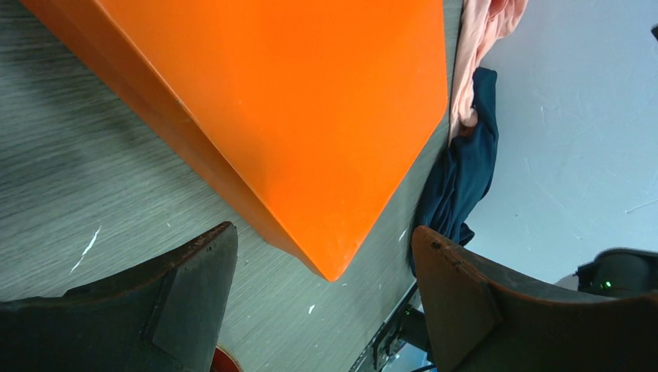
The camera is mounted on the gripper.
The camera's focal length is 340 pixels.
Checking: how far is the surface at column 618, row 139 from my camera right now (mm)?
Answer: 577 millimetres or so.
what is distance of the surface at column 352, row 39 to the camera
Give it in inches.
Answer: It's roughly 7.1 inches from the lens.
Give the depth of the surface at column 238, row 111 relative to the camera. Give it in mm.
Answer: Somewhere near 135 millimetres.
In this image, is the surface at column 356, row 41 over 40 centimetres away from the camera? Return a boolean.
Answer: False
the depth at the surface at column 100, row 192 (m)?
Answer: Approximately 0.161 metres.
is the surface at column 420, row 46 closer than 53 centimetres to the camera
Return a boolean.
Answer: True
